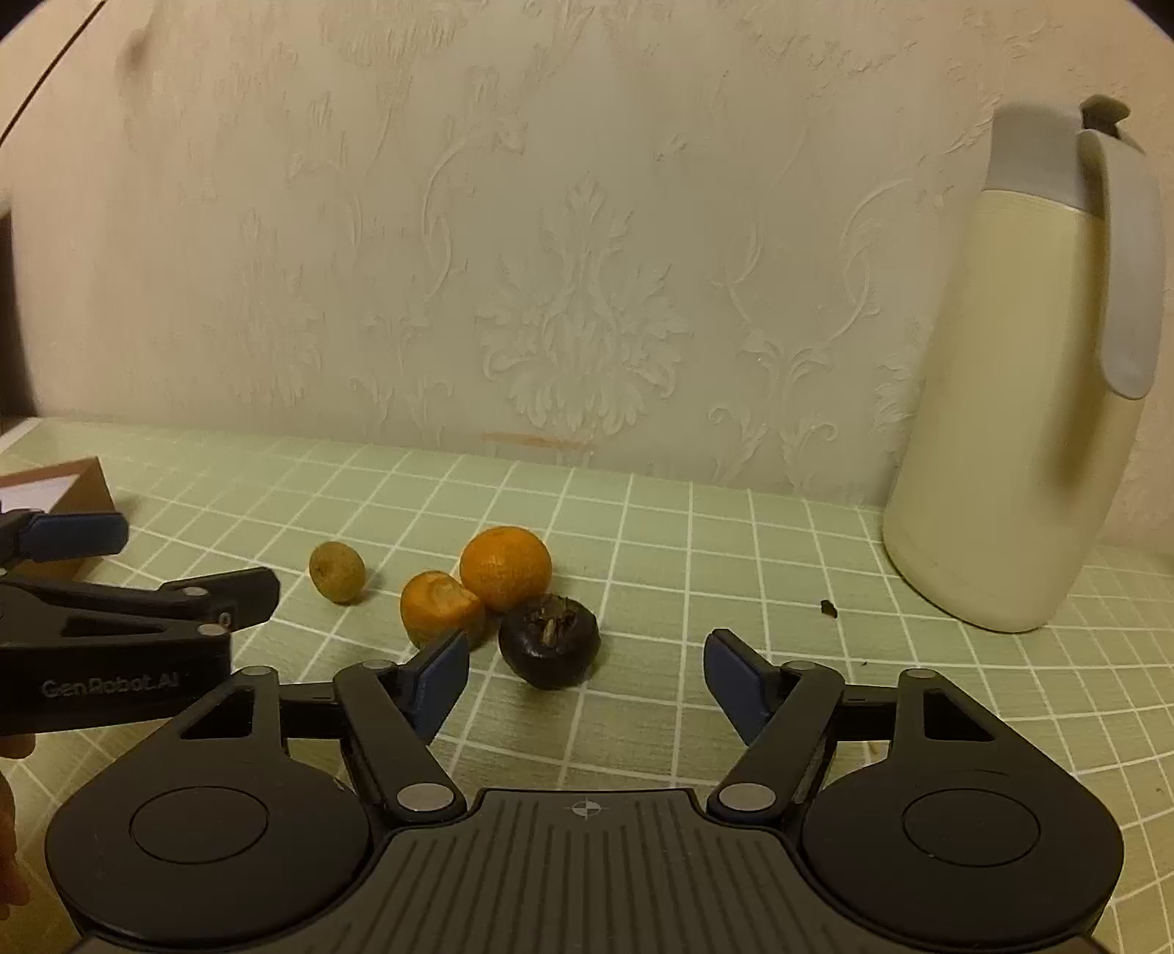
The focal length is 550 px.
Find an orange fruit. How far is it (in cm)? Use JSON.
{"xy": [507, 568], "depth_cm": 22.5}
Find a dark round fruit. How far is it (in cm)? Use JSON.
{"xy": [548, 637], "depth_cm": 20.1}
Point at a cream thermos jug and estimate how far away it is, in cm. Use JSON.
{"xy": [1041, 356], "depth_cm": 16.8}
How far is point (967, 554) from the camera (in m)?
0.23
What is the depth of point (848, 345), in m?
0.31
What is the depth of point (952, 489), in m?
0.23
